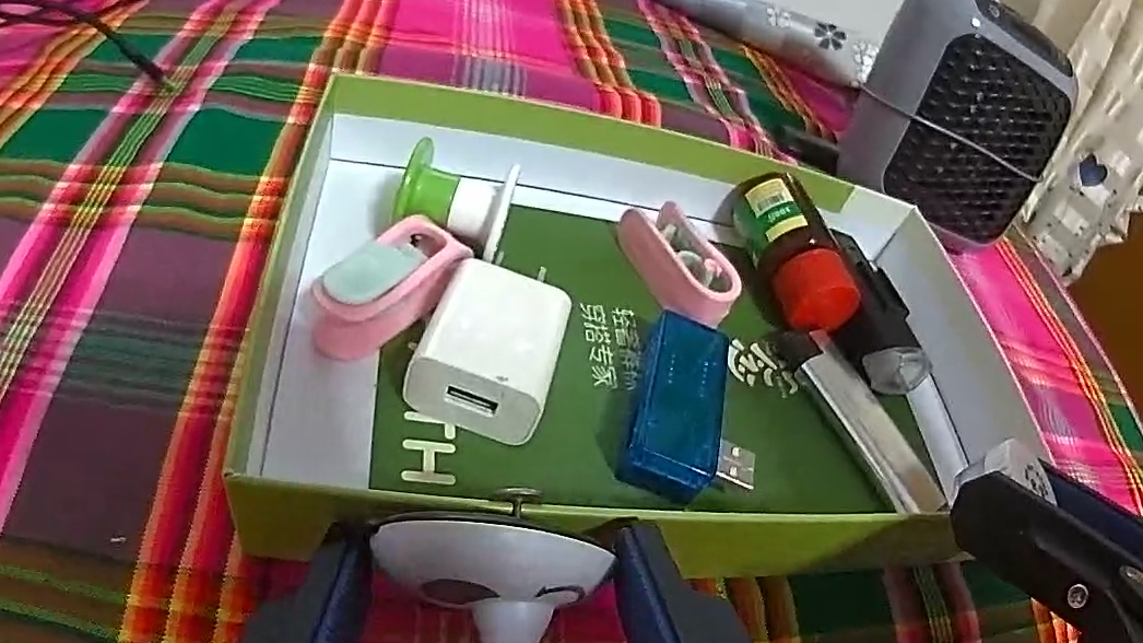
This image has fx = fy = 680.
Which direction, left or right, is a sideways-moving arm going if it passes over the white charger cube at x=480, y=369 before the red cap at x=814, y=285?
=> Right
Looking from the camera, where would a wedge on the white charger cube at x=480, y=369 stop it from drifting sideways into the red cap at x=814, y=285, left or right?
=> Right
